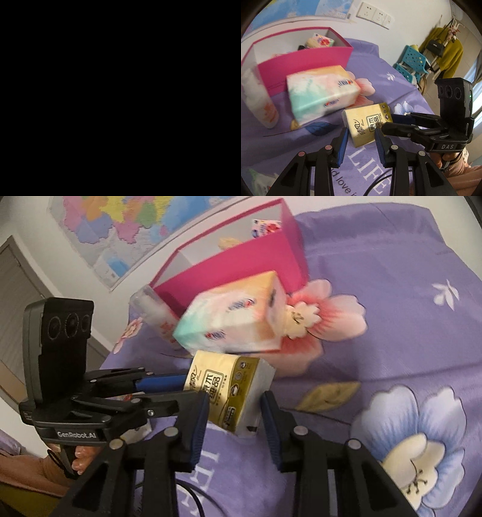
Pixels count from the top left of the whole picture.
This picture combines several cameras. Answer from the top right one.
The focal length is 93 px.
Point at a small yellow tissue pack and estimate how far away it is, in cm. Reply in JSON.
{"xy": [365, 123], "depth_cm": 12.4}
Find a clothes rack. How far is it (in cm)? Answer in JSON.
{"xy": [434, 61], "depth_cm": 72.5}
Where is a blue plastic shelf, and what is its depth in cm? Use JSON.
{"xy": [411, 63], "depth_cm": 68.6}
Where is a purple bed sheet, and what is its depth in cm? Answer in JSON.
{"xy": [391, 90], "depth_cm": 30.4}
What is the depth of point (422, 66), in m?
0.614
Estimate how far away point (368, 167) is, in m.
0.142
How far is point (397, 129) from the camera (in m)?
0.112
